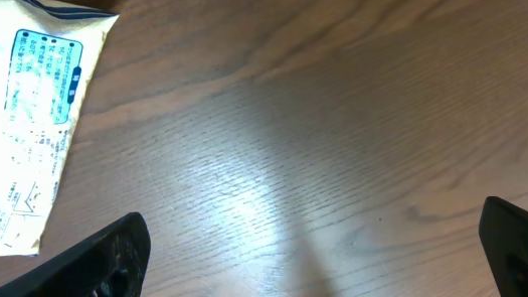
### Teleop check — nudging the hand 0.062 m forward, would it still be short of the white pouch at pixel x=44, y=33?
Yes.

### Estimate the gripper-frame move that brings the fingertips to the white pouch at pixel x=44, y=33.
0.158 m to the left; 0.034 m up; 0.125 m forward.

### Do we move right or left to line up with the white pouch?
Left.

